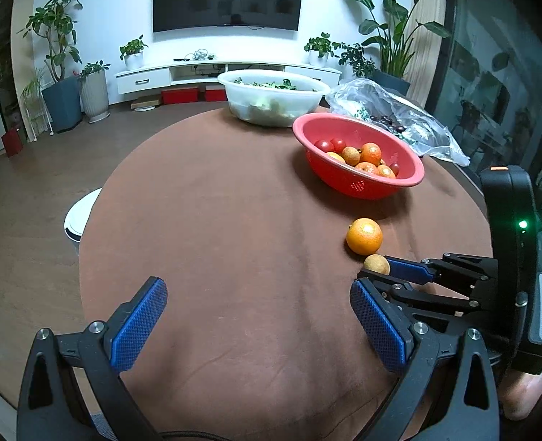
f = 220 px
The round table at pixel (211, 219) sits 22.4 cm from the camera.
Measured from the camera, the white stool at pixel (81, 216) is 40.3 cm away.
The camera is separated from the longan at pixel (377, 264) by 18.1 cm.
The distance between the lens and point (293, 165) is 31.5 cm.
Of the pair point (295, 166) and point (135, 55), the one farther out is point (135, 55).
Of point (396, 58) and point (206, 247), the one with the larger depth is point (396, 58).
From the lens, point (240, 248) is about 20.3 cm away.
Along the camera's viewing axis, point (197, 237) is 20.6 cm out.
